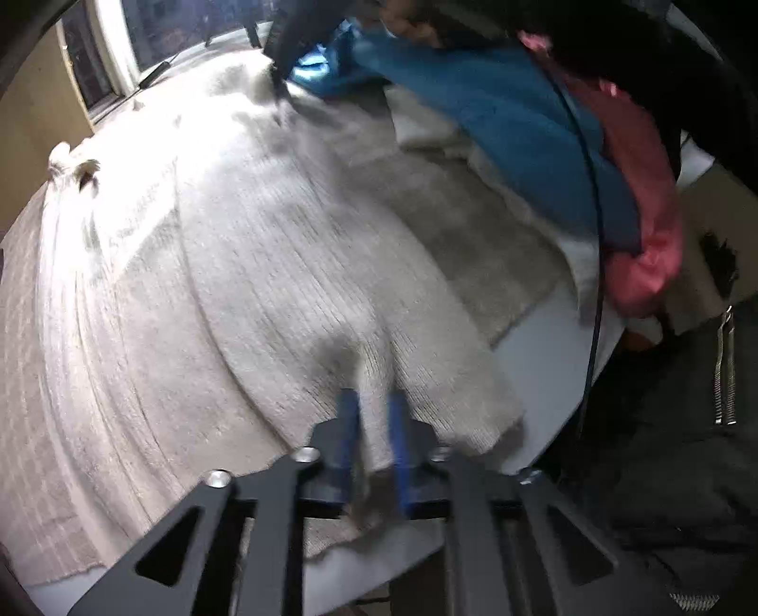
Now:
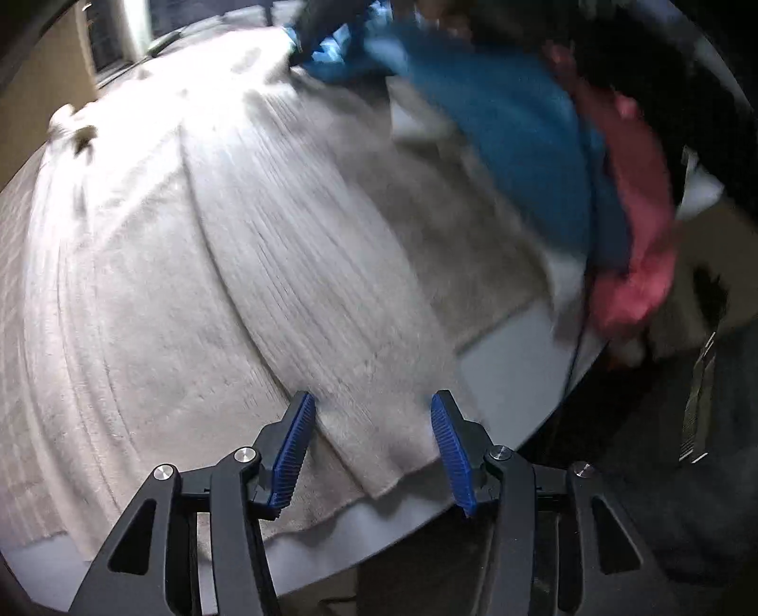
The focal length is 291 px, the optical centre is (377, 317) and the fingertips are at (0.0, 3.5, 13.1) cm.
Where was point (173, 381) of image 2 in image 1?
[208, 403]
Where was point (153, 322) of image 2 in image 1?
[181, 345]
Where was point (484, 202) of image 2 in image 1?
[495, 196]
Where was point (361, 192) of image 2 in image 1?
[376, 199]
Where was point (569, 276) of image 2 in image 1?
[586, 258]
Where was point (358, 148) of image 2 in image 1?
[366, 157]
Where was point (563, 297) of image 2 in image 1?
[585, 280]
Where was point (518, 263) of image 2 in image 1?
[535, 252]
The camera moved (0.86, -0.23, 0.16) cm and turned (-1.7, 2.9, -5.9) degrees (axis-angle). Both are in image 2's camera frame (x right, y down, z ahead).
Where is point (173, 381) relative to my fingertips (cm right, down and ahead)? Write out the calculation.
In image 1: (208, 403)
Lens distortion: too large to triangulate
Depth by eye ≈ 11.1 cm
Right of the camera ≈ -9.7 cm
Down from the camera ≈ 3.1 cm
Offset = (right, down, depth) - fingertips = (-9.7, 3.1, 11.1) - (0.0, 3.5, 13.1) = (-9.7, -0.4, -2.0) cm
Is that point where the fingertips would close? no
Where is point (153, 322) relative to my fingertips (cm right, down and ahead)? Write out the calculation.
In image 1: (181, 345)
Lens distortion: too large to triangulate
Depth by eye ≈ 11.8 cm
Right of the camera ≈ -11.6 cm
Down from the camera ≈ 0.3 cm
Offset = (right, down, depth) - fingertips = (-11.6, 0.3, 11.8) - (0.0, 3.5, 13.1) = (-11.6, -3.2, -1.3) cm
Is that point where the fingertips would close? no
